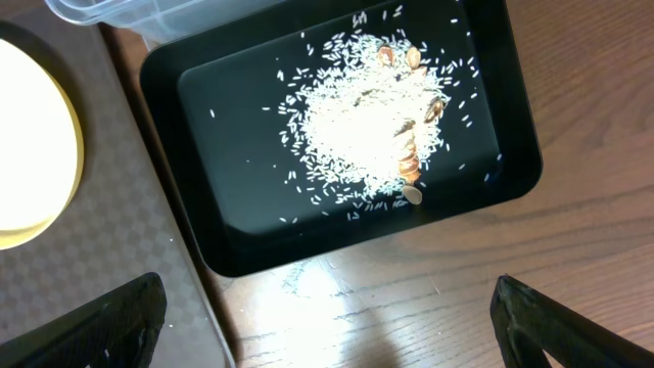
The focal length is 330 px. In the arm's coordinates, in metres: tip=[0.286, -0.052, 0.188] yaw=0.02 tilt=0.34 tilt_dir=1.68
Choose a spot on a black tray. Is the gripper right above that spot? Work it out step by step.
Black tray: at (207, 72)
Going straight down, the gripper lands at: (332, 200)
Gap right in the picture ≈ -0.108 m
Gap up in the picture ≈ 0.110 m
Picture right, in the arm's axes = (cos(yaw), sin(yaw)) = (cos(0.02), sin(0.02)) = (1.000, 0.020)
Picture up, in the arm's axes = (-sin(yaw), cos(yaw)) = (-0.020, 1.000)
Move = gap right × picture right + gap up × picture up = -0.108 × (1.000, 0.020) + 0.110 × (-0.020, 1.000) = (-0.110, 0.108) m
Goal = tip + move = (0.286, -0.052) + (-0.110, 0.108) = (0.176, 0.056) m
Length of the move = √((-0.110)² + 0.108²) = 0.154 m
Lined up (within 0.02 m)? 0.154 ≥ 0.02, so no
